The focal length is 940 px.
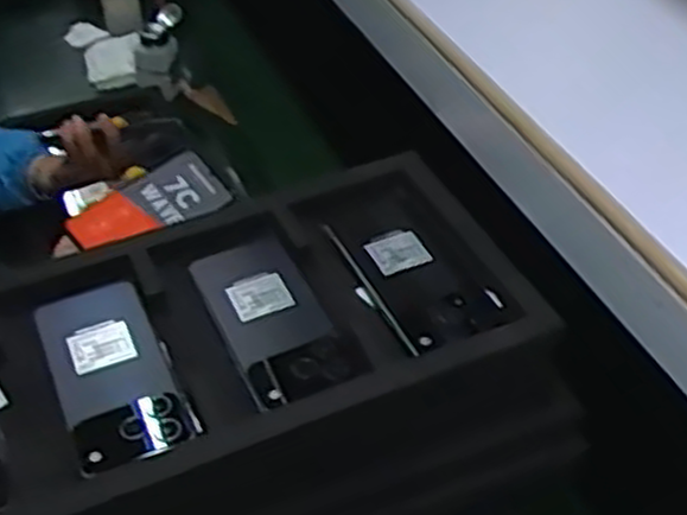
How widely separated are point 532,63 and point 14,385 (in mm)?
740

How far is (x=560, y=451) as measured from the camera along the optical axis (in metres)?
0.71

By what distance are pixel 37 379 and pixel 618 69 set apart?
0.76 meters

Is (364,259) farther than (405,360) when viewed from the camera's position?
Yes

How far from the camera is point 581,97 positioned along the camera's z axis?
1136mm

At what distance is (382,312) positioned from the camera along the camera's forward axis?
0.67m

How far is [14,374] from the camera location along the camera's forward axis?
63.2 centimetres

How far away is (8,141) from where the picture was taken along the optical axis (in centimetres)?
100.7

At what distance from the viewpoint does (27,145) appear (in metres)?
1.00

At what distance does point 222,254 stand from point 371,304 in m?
0.12

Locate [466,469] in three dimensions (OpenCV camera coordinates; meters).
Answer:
(0.089, 0.153, 0.679)

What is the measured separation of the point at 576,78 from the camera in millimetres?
1122

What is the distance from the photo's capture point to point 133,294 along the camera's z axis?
66.2 centimetres

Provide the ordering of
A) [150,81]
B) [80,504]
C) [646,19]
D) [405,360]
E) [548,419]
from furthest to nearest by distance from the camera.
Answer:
[150,81]
[646,19]
[548,419]
[405,360]
[80,504]

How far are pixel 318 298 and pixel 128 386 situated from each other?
0.14 meters

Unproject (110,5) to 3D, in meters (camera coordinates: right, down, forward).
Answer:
(-0.322, -0.349, 1.294)

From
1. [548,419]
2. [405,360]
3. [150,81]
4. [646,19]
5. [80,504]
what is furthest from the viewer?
[150,81]

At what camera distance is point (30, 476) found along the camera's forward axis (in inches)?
22.25

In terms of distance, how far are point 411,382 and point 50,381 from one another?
239mm

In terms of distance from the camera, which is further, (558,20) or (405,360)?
(558,20)

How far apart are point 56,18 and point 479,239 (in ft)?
2.85

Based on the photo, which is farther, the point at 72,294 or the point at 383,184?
the point at 383,184

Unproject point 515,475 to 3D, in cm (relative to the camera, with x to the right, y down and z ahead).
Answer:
(13.0, 16.5, 70.9)
